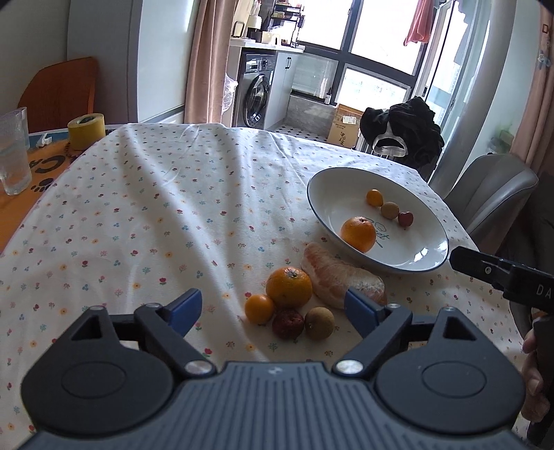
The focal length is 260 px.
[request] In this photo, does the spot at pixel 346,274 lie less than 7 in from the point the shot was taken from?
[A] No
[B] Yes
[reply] A
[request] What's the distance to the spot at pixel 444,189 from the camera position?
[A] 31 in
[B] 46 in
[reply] B
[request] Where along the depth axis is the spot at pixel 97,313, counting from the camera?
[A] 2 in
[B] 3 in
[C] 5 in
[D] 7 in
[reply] B
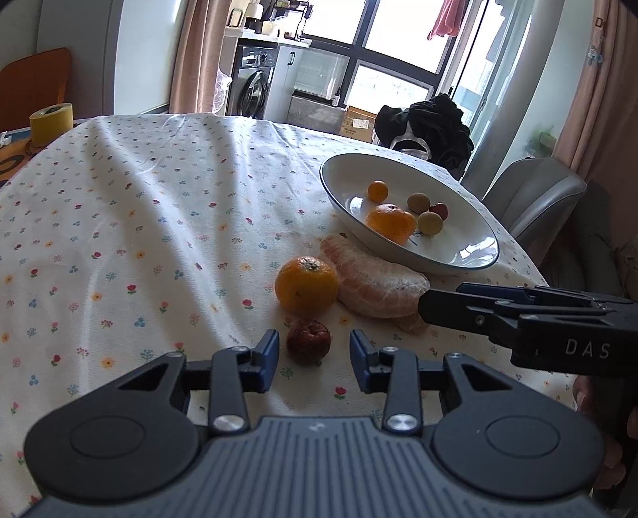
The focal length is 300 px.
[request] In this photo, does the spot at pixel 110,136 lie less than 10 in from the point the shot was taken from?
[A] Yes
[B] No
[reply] B
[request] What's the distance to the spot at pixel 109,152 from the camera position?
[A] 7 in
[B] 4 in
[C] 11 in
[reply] C
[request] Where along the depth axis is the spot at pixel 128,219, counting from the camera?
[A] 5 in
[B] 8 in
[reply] B
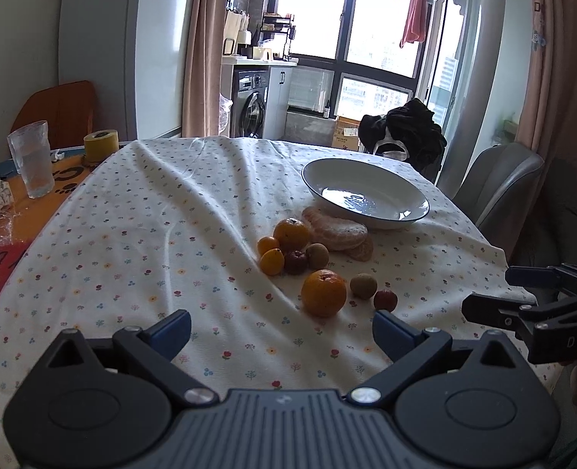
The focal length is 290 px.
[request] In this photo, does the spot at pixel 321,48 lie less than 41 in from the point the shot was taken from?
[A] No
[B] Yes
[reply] A
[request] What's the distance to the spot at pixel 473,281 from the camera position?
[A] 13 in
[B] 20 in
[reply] A
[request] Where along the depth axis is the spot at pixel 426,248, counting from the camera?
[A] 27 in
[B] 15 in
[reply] B
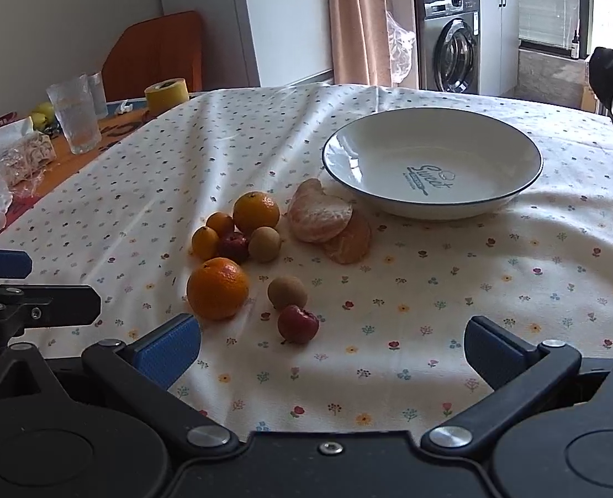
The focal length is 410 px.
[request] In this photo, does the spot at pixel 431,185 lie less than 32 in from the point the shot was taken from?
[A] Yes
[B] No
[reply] A
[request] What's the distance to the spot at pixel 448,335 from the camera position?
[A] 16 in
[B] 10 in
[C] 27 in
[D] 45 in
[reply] B
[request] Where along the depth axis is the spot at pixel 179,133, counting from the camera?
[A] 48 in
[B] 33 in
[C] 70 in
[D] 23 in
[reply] D
